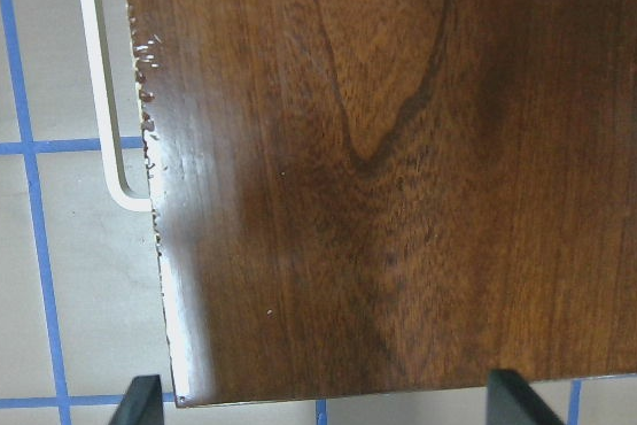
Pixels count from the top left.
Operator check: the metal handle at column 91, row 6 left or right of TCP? left
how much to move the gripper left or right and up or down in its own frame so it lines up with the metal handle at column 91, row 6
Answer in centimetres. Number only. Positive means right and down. [-11, -14]
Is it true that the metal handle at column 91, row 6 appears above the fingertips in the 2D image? yes
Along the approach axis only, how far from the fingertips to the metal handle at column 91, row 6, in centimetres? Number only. 14
